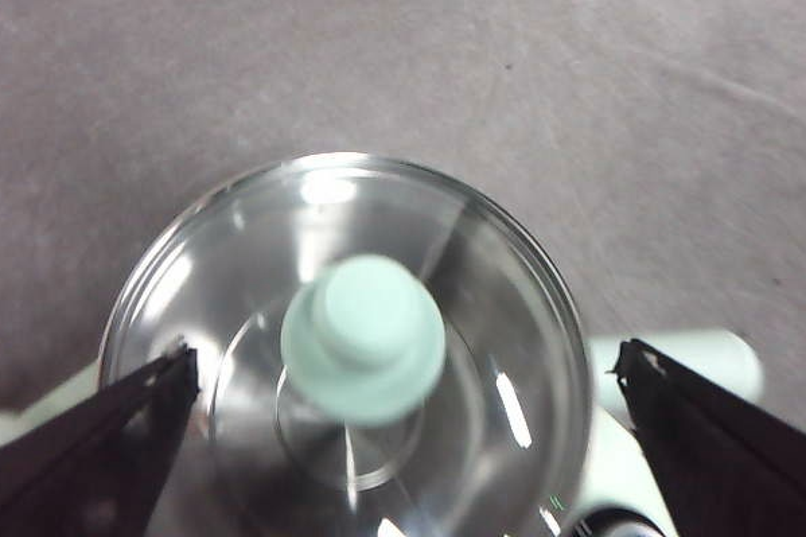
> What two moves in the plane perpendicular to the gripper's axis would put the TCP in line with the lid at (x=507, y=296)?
3.6cm to the right; 3.9cm down.
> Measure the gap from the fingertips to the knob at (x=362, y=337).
About 4.4cm.
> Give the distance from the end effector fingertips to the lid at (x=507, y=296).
About 11.3cm.
